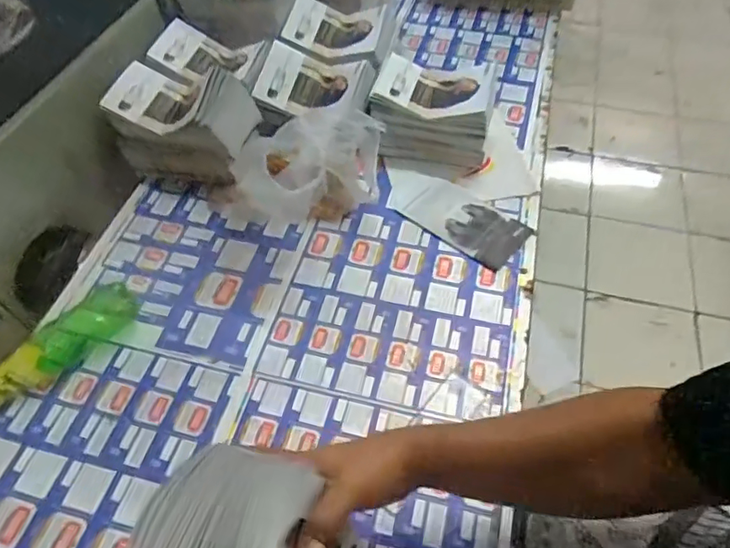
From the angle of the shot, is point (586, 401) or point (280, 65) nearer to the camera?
point (586, 401)

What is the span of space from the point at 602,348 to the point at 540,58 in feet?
2.768

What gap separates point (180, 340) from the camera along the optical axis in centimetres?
67.7

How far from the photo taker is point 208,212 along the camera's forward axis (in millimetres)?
798

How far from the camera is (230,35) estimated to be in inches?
40.22

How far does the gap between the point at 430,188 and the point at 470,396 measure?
340 millimetres

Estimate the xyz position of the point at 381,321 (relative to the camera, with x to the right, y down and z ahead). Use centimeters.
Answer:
(2.2, 6.1, 68.9)

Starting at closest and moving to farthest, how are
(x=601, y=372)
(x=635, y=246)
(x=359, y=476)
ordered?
(x=359, y=476)
(x=601, y=372)
(x=635, y=246)

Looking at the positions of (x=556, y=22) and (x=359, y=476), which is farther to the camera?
(x=556, y=22)

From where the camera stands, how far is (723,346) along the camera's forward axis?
4.769 ft

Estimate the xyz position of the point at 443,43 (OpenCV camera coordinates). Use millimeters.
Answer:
(161, -475, 1085)

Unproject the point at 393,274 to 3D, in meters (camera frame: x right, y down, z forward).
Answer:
(0.039, 0.001, 0.730)

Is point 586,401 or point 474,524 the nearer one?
point 586,401

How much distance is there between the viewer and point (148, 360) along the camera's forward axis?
0.660 meters

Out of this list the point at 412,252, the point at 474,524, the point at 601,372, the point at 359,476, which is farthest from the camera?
the point at 601,372

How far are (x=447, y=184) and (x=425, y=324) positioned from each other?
254 millimetres

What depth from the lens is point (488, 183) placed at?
2.728 ft

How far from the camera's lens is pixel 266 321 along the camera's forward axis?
0.688m

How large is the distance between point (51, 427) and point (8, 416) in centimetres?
5.4

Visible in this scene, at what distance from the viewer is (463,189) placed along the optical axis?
817mm

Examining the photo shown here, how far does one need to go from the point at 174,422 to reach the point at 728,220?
1.920 meters

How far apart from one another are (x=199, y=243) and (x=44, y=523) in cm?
37.0

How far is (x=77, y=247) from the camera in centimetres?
77.7
